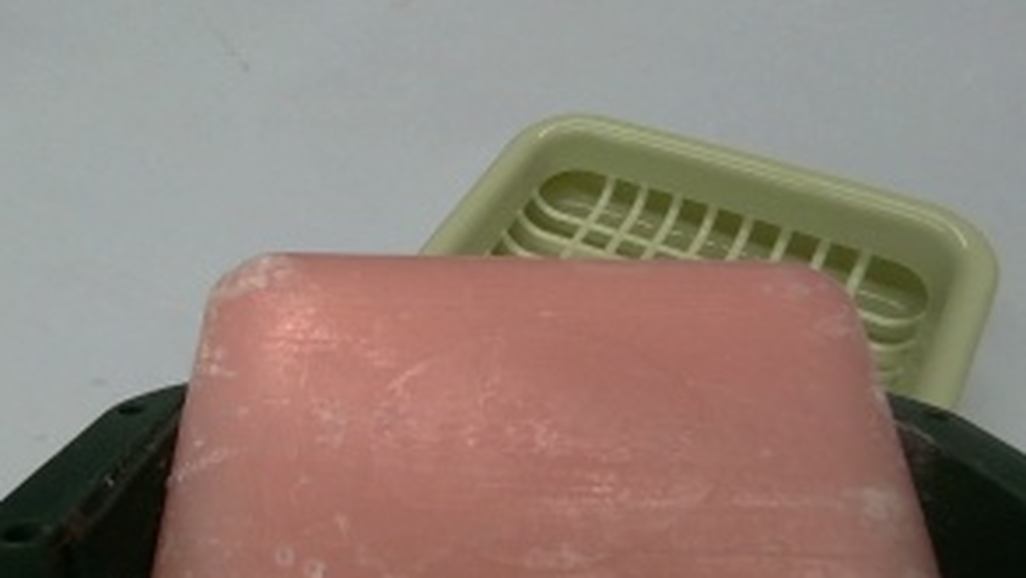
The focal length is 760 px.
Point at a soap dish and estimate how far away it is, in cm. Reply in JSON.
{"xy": [600, 187], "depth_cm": 21.6}
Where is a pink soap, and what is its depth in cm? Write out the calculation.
Pixel: (544, 516)
Opposite edges: (171, 497), (917, 506)
Apparent size = √((917 − 171)² + (506 − 497)²) = 746 px
Real size ≈ 7.2 cm
Depth = focal length × real size ÷ apparent size = 760 × 7.2 ÷ 746 = 7.3 cm
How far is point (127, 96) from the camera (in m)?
0.305
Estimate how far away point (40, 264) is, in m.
0.256
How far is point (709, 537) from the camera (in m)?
0.070
